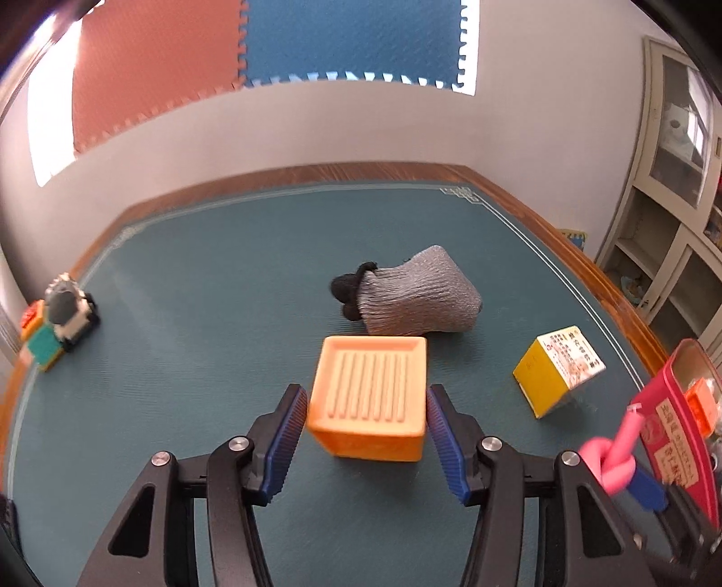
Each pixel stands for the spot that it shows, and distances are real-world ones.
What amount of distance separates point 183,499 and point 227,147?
71.8 cm

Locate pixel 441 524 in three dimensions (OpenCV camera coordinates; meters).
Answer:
(0.044, 0.119, 0.122)

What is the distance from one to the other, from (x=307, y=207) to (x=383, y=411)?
14.42 inches

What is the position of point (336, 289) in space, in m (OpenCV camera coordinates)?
(-0.021, -0.021, 0.207)

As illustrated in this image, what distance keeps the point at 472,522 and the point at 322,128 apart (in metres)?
0.736

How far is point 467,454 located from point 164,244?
456 mm

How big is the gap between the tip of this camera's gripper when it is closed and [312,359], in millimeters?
84

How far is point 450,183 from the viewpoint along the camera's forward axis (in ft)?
1.700

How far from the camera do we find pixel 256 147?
54.7 centimetres

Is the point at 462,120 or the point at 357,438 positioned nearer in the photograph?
the point at 357,438

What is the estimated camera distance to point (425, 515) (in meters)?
0.127

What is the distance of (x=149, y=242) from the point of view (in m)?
0.345

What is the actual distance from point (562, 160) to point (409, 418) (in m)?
1.065

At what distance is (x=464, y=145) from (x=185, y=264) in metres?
0.733

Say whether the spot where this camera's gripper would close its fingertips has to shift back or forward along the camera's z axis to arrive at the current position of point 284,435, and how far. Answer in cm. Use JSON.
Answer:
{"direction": "back", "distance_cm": 4.5}

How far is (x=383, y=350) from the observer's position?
13.5 centimetres

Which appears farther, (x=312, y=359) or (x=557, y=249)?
(x=557, y=249)

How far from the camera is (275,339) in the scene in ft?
0.714

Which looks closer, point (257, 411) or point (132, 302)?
point (257, 411)

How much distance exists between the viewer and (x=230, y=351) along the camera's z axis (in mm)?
206

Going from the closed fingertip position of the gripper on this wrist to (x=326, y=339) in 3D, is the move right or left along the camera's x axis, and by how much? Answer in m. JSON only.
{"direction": "left", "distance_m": 0.019}

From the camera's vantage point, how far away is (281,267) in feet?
0.941

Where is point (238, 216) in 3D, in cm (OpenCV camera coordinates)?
(-19.9, -16.0, 38.6)

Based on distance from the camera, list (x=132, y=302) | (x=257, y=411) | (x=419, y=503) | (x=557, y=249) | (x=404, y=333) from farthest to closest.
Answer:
(x=557, y=249) > (x=132, y=302) > (x=404, y=333) > (x=257, y=411) > (x=419, y=503)

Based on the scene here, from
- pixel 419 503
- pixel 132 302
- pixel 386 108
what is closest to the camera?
pixel 419 503

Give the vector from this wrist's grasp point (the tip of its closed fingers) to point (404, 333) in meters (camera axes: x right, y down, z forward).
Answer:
(0.029, -0.023, 0.074)

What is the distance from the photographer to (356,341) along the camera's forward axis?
14.1 centimetres
